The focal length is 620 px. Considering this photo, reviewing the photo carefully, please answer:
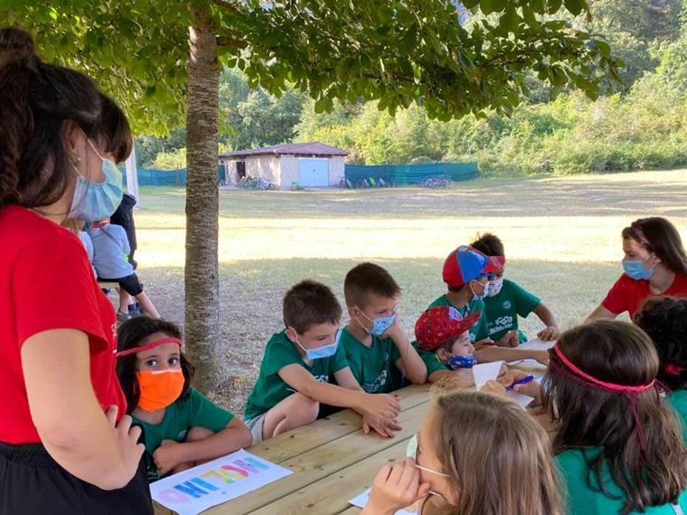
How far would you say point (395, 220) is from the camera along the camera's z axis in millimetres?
20038

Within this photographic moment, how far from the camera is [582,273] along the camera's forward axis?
10.6 m

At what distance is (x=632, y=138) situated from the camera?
3660 centimetres

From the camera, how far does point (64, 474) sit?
4.32 ft

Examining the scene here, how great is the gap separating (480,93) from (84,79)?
2642mm

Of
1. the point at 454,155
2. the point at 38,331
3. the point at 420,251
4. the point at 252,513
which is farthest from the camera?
the point at 454,155

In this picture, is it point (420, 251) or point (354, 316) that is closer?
point (354, 316)

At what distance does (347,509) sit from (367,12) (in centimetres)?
265

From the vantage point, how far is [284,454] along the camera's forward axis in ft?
7.12

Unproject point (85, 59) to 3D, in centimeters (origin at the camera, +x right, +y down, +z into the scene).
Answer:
(-188, -145, 471)

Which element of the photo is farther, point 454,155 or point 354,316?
point 454,155

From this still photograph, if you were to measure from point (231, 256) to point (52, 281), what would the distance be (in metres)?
11.7

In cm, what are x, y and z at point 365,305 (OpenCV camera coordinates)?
(11, 22, 293)

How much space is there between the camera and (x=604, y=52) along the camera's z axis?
3058 mm

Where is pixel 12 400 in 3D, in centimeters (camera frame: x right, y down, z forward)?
(-63, 27, 124)

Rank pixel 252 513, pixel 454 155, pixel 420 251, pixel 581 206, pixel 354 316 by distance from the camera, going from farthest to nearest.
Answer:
pixel 454 155 → pixel 581 206 → pixel 420 251 → pixel 354 316 → pixel 252 513

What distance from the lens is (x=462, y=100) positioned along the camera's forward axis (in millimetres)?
3641

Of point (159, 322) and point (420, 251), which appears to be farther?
point (420, 251)

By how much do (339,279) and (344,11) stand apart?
6.81 metres

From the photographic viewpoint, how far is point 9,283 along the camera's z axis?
1.14m

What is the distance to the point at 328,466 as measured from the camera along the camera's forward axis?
207cm

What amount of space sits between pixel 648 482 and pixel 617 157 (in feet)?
124

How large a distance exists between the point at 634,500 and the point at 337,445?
109 centimetres
